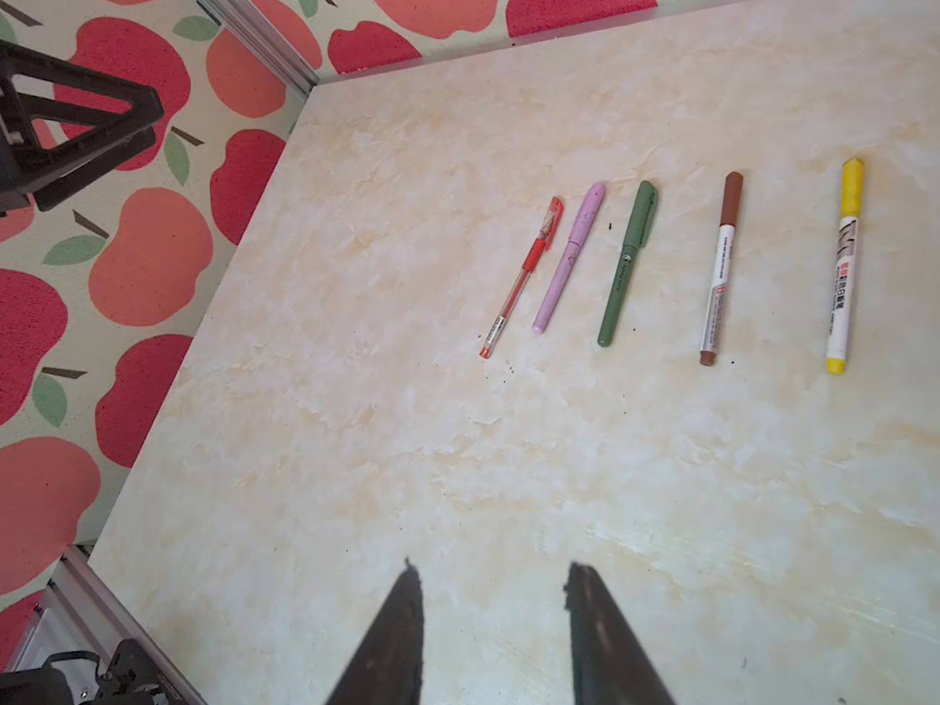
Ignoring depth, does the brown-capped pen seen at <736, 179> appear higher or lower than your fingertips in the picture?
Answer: higher
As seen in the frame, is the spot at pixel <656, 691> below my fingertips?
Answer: yes
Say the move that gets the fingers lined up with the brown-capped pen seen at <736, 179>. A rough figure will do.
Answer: right 19 centimeters / up 1 centimeter
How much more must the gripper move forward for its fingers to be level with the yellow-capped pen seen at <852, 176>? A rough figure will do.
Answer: 27 centimeters
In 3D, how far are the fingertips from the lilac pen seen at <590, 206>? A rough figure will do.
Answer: 37 centimeters
